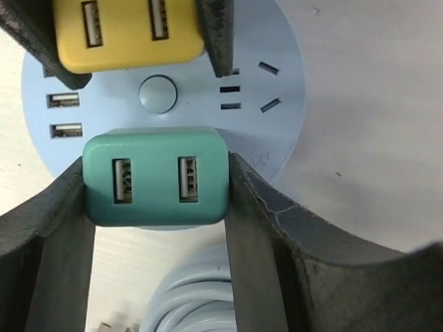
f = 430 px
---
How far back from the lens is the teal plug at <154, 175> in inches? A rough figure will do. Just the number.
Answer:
5
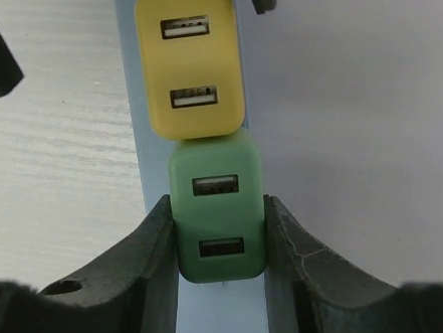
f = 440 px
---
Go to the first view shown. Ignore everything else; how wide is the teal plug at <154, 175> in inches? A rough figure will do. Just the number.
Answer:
1
